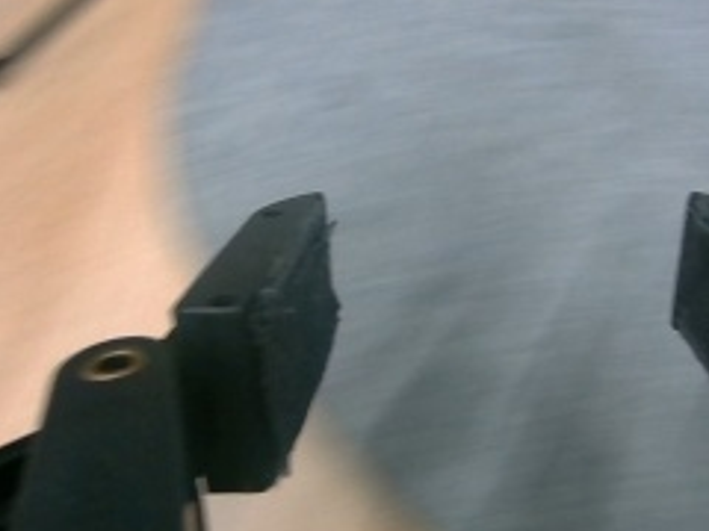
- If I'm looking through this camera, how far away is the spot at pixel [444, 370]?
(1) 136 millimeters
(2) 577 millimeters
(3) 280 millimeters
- 1
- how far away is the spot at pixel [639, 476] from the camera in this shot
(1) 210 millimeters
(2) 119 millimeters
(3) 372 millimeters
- 2
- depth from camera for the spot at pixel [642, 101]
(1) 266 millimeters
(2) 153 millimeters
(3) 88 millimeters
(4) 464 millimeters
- 2
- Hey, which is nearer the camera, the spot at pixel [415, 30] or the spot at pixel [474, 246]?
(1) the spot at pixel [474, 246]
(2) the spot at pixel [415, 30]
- 1
